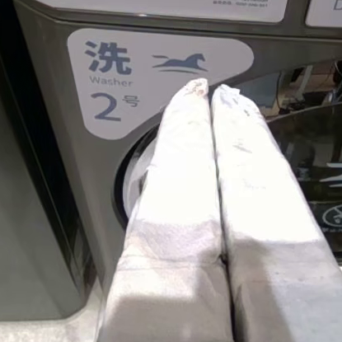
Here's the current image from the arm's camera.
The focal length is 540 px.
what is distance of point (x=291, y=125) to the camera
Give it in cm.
The range from the camera to point (x=291, y=125) is 51.6 centimeters.

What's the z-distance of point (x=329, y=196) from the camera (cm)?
In camera coordinates, point (x=329, y=196) has a depth of 63.3 centimeters.

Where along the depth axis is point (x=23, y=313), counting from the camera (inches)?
The depth of point (x=23, y=313) is 42.5 inches.

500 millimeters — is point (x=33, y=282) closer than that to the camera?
no

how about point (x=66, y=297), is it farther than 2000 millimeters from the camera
no

